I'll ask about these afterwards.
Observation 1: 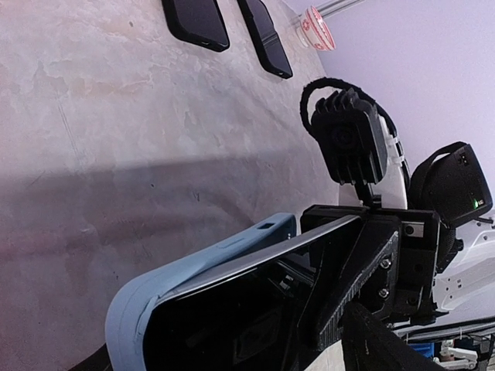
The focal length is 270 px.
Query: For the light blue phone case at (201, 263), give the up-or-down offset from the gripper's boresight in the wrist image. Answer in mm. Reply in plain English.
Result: Go 32 mm up.
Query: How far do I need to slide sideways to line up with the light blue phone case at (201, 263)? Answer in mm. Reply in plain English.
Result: Around 15 mm left.
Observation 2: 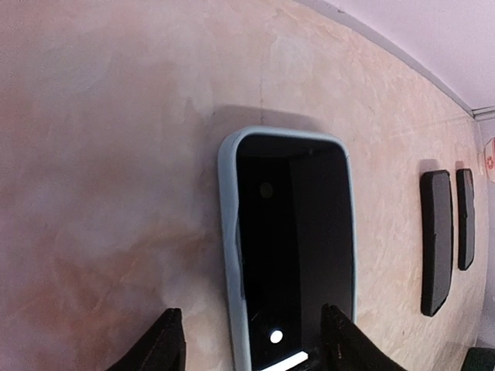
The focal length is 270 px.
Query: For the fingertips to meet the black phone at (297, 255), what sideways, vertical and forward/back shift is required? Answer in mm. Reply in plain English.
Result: Approximately 21 mm right, 7 mm up and 30 mm forward.
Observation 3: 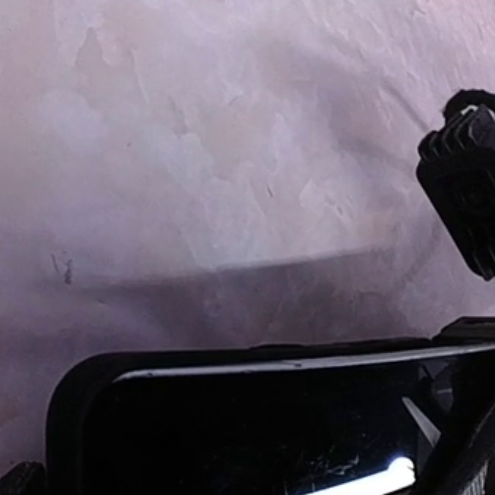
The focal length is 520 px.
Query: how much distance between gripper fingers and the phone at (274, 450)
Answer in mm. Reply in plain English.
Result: Around 10 mm to the phone at (274, 450).
